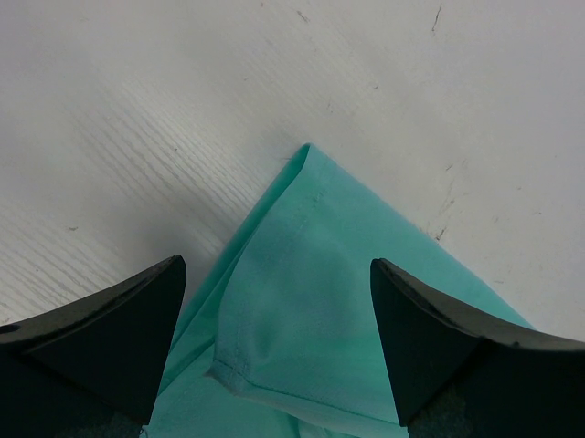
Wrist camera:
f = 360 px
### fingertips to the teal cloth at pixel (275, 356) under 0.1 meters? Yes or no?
yes

